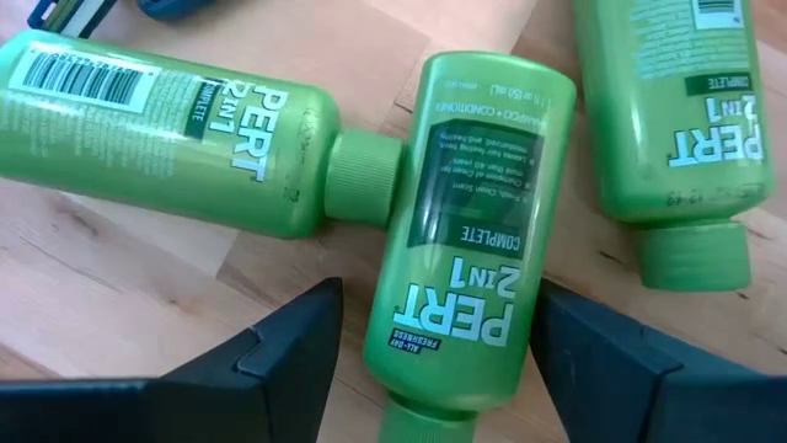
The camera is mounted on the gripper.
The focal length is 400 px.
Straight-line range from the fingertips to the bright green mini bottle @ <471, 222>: 3.0 cm.
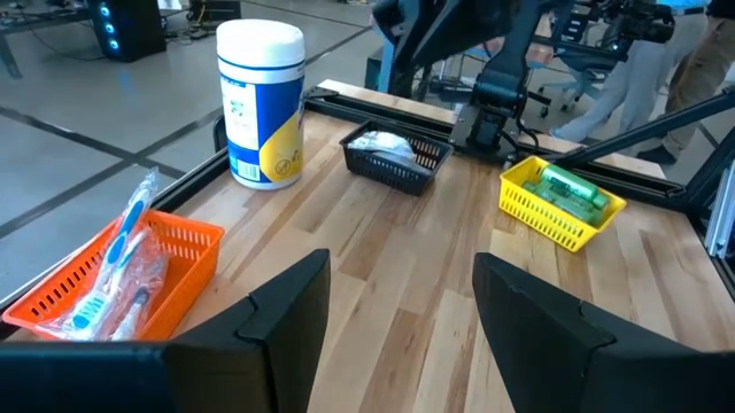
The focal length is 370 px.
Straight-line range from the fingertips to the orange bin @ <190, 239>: 37.1 cm.
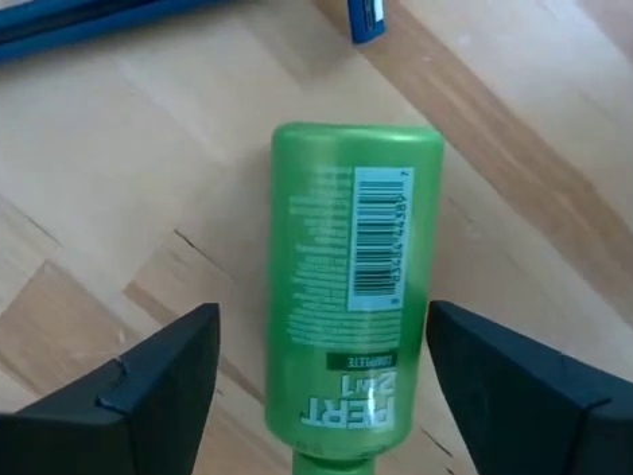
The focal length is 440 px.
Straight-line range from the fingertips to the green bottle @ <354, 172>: 4.0 cm.
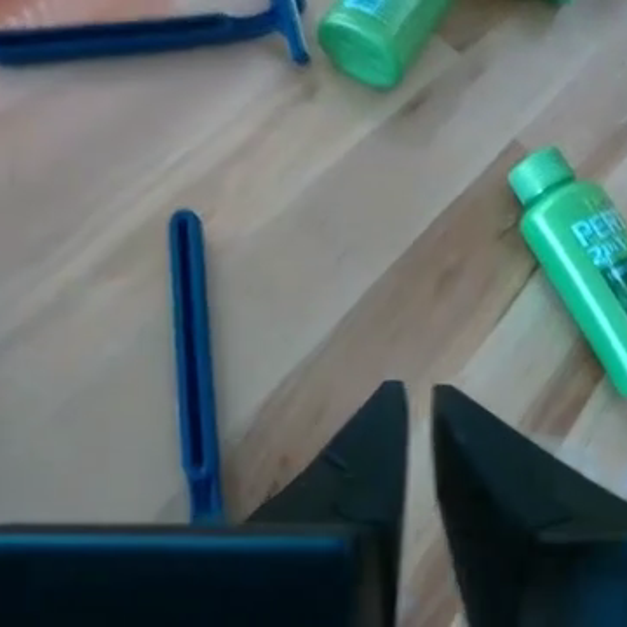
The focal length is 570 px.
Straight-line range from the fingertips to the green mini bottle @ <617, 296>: 12.9 cm.
